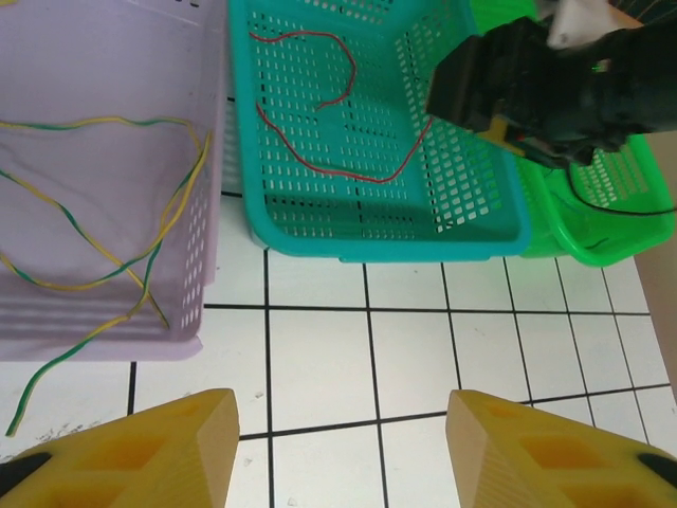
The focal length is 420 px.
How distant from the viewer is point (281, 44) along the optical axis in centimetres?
44.2

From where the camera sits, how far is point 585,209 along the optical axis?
60.1 cm

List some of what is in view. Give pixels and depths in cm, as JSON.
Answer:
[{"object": "purple basket", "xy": [63, 315], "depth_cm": 28.3}]

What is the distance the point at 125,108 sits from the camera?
1.127 feet

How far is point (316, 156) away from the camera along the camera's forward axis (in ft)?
1.37

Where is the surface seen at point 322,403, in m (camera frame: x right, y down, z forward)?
(-0.012, 0.123, 0.349)

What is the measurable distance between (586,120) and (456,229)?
0.645 ft

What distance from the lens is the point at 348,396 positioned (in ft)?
1.19

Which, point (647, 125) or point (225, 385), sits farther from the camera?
point (225, 385)

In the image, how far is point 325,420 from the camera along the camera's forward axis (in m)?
0.35

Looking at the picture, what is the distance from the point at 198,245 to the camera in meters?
0.28

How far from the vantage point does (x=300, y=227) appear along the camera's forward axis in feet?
1.27

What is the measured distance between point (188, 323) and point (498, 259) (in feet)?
1.22

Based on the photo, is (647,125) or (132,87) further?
(132,87)

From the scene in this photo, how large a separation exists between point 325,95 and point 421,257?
0.23 m

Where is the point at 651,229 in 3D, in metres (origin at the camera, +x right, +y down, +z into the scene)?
(0.399, -0.035, 0.525)

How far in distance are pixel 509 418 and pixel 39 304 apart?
30.7cm

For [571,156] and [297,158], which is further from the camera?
[297,158]
